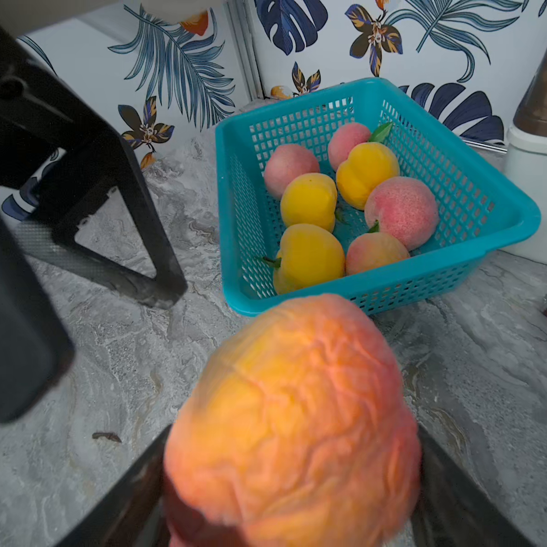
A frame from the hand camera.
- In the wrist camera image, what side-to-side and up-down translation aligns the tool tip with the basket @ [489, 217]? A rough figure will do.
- The sideways and vertical offset from the gripper's axis to the basket is 18 centimetres right and 0 centimetres up.
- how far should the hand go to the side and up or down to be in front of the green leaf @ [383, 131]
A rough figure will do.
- The lateral and vertical move bringing the gripper in line with the green leaf @ [383, 131] is 12 centimetres right and 6 centimetres up.
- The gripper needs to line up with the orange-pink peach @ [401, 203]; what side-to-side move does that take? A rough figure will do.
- The lateral move that lines the hand up with the orange-pink peach @ [401, 203] is 11 centimetres right.
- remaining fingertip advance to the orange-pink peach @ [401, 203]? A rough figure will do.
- Looking down the gripper's axis, the fingertips are behind the orange-pink peach @ [401, 203] by 26 centimetres.
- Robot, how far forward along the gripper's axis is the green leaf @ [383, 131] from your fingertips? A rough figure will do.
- Depth-wise, along the approach, the green leaf @ [383, 131] lies in front of the fingers by 39 centimetres.
